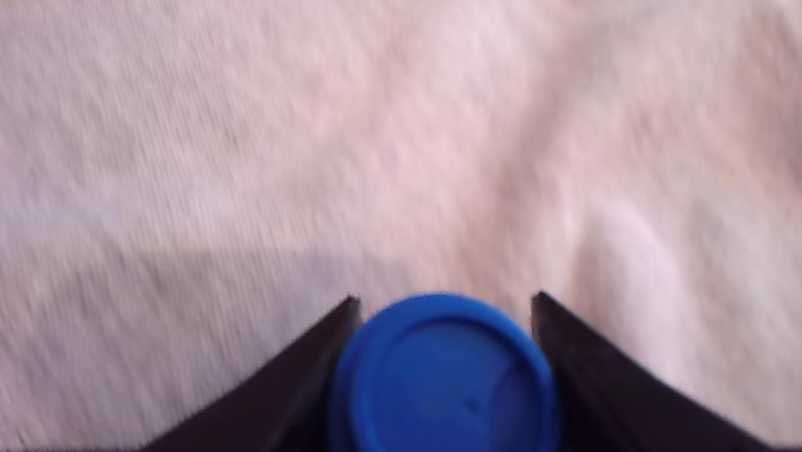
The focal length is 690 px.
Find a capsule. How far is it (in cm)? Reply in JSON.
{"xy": [447, 405], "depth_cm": 9.7}
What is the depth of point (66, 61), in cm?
18.2
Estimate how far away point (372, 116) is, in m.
0.186
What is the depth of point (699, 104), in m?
0.194
